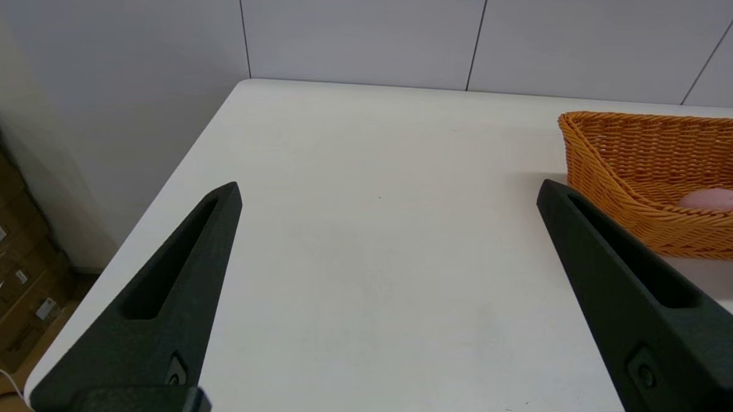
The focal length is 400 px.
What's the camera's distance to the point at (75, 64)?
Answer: ~26.5 in
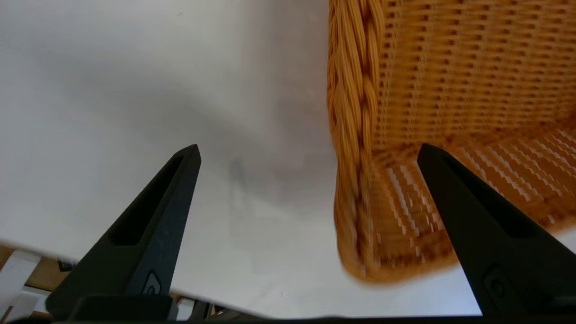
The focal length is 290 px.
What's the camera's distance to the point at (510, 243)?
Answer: ~2.9 in
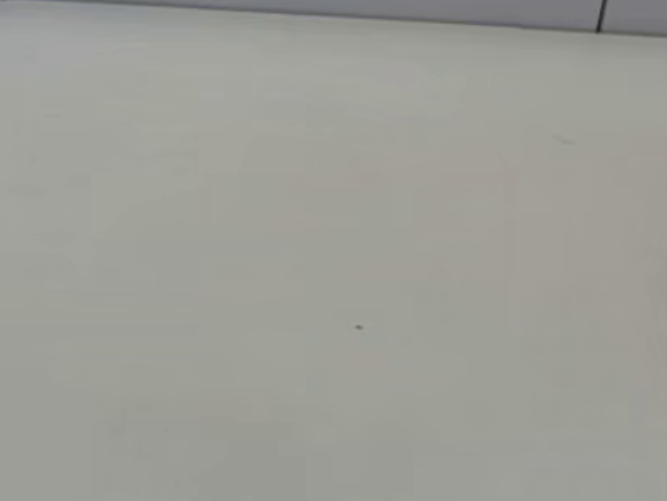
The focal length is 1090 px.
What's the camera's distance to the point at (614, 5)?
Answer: ~27.6 in
